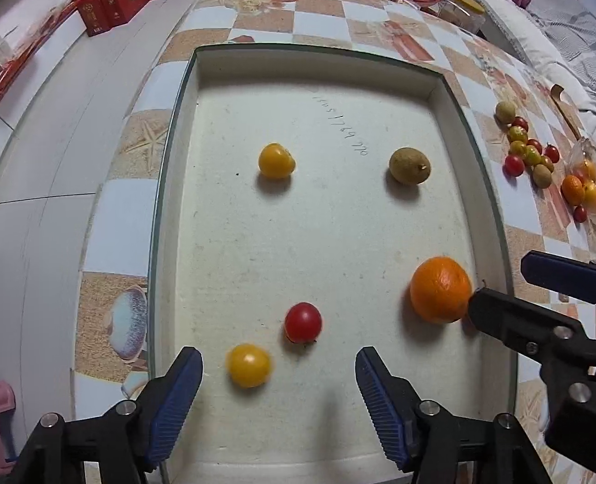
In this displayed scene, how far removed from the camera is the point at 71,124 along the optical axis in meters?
0.85

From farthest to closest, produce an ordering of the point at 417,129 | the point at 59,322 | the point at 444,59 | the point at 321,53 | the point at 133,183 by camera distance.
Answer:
1. the point at 59,322
2. the point at 444,59
3. the point at 417,129
4. the point at 321,53
5. the point at 133,183

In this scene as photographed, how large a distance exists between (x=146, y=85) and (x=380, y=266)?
24.5 cm

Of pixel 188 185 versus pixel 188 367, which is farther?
pixel 188 185

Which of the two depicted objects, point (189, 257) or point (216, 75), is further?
point (216, 75)

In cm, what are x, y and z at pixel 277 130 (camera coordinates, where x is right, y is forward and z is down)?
(-1.3, 19.3, -8.1)

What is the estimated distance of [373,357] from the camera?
4.16 inches

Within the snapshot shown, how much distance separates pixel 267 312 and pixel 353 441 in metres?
0.10

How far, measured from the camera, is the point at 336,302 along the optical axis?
160 mm

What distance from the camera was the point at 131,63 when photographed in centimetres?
97.6

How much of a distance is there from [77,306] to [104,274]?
0.03 m

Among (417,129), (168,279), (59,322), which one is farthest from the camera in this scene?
(59,322)

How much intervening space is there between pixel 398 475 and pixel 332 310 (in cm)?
10.8

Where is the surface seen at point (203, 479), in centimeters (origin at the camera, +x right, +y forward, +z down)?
(-5.1, 10.8, 12.9)

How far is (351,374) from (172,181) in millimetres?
153

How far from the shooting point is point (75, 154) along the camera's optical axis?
80.2 cm

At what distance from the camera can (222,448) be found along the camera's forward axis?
0.13 m

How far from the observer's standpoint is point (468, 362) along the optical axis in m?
0.16

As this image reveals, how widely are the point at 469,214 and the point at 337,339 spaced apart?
141 millimetres

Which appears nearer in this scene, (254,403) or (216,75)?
(254,403)

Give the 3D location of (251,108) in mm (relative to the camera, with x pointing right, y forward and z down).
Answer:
(-34, 197, -103)

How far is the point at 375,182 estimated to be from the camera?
18.8 centimetres

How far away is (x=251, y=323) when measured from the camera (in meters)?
0.15
